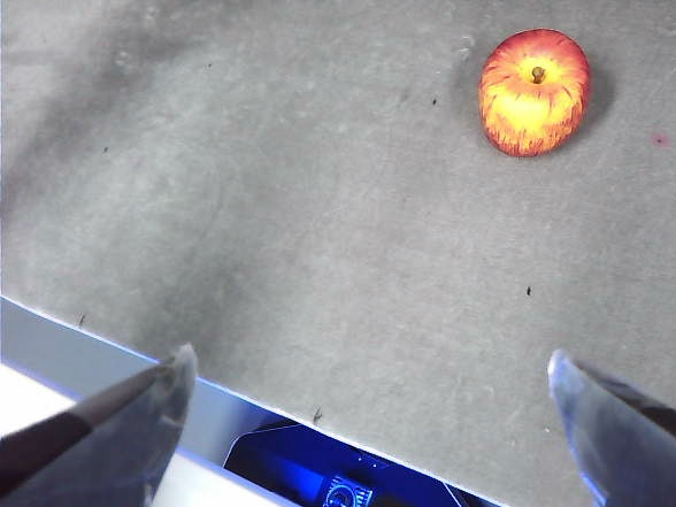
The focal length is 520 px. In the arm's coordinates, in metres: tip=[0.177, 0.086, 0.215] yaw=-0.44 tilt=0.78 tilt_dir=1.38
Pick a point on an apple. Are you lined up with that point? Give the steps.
Apple: at (535, 77)
Spot straight below the gripper: (451, 429)
Offset right in the image ≈ 0.066 m
Offset up in the image ≈ 0.198 m
Image right, in the arm's axes = (cos(yaw), sin(yaw)) = (cos(-0.44), sin(-0.44)) = (0.905, -0.426)
Image up, in the arm's axes = (-sin(yaw), cos(yaw)) = (0.426, 0.905)
Move = offset right × image right + offset up × image up = 0.066 × (0.905, -0.426) + 0.198 × (0.426, 0.905) = (0.144, 0.151) m
New position = tip + move = (0.177, 0.086) + (0.144, 0.151) = (0.321, 0.237) m
Length of the move = √(0.144² + 0.151²) = 0.209 m
Lined up (within 0.02 m)? 0.209 ≥ 0.02, so no
